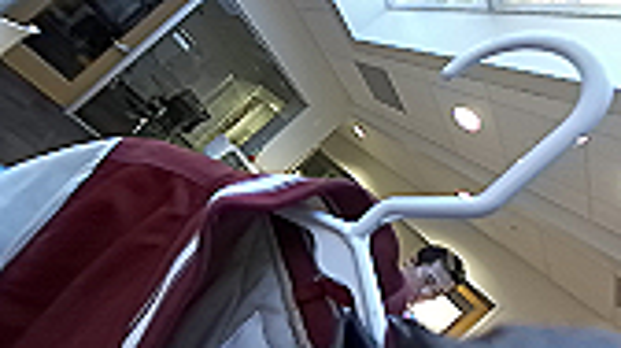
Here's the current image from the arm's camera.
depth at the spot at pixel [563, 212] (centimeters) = 246
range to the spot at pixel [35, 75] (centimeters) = 323
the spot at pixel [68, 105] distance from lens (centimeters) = 346
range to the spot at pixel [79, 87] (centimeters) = 347
